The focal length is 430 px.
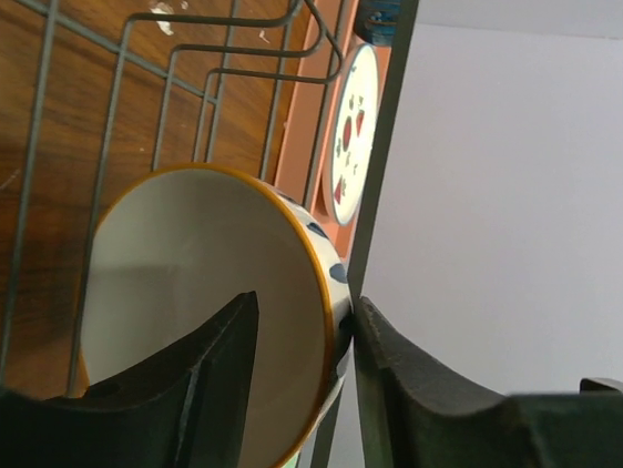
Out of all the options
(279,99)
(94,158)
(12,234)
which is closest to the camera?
(12,234)

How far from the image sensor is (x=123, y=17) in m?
0.191

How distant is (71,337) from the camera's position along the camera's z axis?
7.78 inches

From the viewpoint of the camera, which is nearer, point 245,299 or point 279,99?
point 245,299

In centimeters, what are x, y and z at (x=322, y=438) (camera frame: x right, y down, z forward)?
(0.6, 11.5, 24.1)

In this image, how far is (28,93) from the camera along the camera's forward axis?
156mm

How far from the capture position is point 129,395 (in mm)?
70

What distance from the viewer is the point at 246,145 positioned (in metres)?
0.328

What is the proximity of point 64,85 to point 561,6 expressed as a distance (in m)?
0.614

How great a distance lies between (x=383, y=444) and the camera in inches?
2.82

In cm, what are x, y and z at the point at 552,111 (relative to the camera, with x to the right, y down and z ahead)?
(36.1, -18.3, 62.8)

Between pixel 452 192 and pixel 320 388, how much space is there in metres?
0.577

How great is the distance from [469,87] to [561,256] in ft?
0.959

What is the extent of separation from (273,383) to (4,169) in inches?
4.79

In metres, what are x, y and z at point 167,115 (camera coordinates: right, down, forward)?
(-0.077, -0.063, 0.233)

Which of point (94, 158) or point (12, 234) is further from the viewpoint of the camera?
point (94, 158)

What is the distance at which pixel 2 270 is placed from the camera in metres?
0.160

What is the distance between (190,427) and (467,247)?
0.634 meters

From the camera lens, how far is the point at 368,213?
9.20 inches

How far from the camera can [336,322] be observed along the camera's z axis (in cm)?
13.7

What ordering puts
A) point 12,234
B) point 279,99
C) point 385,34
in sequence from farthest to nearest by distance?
point 385,34, point 279,99, point 12,234

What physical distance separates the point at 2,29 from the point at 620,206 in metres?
0.710
